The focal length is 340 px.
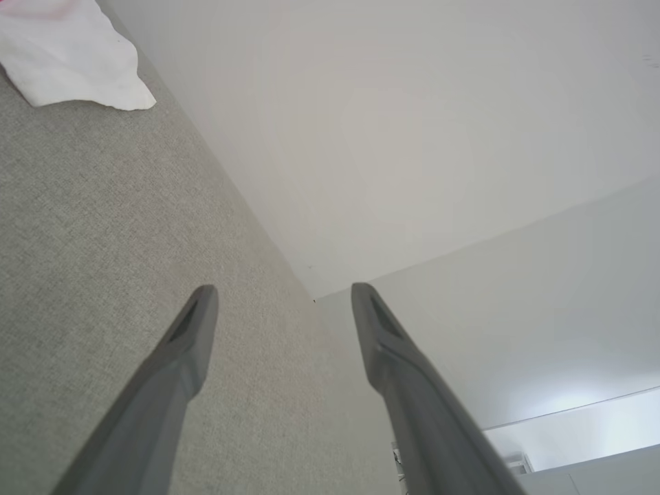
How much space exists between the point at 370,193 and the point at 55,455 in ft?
1.99

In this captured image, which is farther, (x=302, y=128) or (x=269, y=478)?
(x=302, y=128)

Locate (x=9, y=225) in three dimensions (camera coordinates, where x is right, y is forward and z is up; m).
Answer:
(-0.136, 0.126, 0.009)

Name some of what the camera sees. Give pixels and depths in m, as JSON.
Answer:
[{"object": "garment", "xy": [57, 58], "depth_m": 0.163}]

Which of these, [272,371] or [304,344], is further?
[304,344]

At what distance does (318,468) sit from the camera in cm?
28.7

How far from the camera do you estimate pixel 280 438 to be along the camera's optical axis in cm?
25.2

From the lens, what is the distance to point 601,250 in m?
0.77

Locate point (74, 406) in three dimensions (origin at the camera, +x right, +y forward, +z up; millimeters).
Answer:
(-107, 130, -68)

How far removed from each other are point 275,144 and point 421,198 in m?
0.30

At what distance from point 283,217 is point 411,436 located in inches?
25.55

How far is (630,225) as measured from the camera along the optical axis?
724mm

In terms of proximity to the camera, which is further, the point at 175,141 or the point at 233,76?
the point at 233,76

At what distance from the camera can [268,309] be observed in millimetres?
308

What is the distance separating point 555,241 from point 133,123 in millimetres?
816

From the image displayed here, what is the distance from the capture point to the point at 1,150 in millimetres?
131

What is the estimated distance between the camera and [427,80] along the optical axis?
524mm

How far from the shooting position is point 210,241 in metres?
0.26
